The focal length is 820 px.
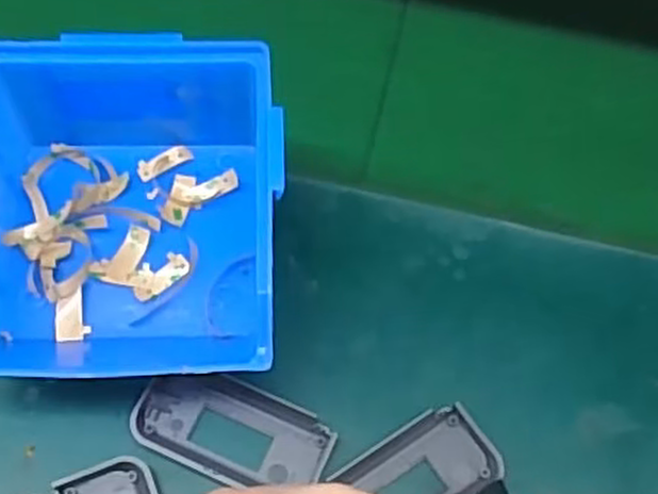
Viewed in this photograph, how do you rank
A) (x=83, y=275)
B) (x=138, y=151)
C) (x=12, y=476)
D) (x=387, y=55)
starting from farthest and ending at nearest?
(x=387, y=55)
(x=138, y=151)
(x=83, y=275)
(x=12, y=476)

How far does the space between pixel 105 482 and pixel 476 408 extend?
0.15 m

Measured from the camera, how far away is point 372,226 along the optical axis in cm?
37.0

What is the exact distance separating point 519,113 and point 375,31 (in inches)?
3.55

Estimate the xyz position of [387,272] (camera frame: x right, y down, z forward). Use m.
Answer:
(0.026, 0.011, 0.361)

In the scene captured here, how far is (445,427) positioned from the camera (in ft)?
1.07

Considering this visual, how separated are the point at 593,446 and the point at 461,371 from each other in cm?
5.9

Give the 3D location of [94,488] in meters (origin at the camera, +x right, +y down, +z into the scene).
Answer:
(-0.088, 0.091, 0.306)

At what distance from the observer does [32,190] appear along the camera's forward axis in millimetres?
360

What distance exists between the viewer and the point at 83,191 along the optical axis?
35.9 cm

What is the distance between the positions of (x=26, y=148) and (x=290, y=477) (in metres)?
0.19

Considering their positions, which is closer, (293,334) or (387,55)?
(293,334)

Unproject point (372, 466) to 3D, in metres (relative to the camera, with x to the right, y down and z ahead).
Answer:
(0.017, 0.084, 0.313)

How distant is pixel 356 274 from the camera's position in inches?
14.17

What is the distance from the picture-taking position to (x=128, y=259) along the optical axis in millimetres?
349

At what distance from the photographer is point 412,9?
45.8cm

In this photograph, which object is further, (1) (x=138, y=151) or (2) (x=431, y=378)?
(1) (x=138, y=151)

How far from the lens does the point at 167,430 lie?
31.8 cm

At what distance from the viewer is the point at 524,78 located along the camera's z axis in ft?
1.44

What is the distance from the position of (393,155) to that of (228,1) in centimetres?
13.7

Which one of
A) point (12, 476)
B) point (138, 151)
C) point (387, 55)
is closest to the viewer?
point (12, 476)

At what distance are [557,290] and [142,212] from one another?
18.4cm

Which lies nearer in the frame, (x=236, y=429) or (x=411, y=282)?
(x=236, y=429)
